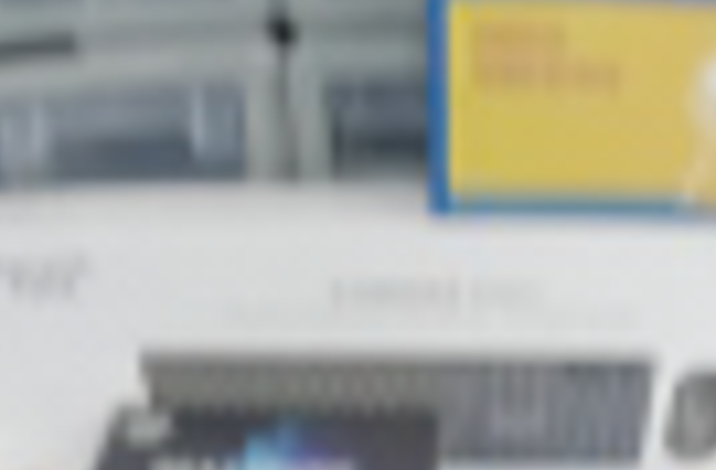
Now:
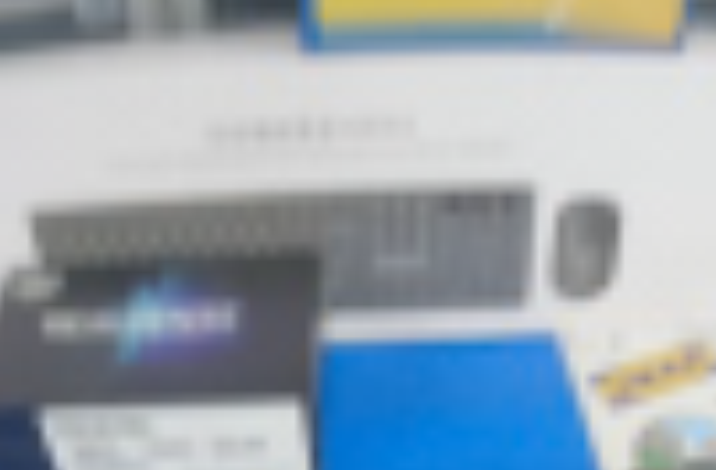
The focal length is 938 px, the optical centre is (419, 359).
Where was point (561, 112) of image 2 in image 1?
[686, 284]
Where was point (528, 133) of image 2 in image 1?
[653, 305]
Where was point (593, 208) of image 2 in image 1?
[711, 377]
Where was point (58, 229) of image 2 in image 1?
[170, 371]
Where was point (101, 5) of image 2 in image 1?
[218, 141]
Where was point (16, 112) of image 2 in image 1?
[131, 254]
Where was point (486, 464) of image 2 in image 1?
out of view
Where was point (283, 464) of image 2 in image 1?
out of view
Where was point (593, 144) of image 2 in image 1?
out of view
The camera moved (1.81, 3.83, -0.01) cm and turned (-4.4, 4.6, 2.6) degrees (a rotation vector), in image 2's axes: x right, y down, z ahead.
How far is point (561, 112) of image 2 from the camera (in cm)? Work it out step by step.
In image 1: (686, 284)
Lens distortion: too large to triangulate
Depth: about 37.2 cm
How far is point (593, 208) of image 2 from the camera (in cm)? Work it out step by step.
In image 1: (711, 377)
Lens distortion: too large to triangulate
Depth: about 40.3 cm
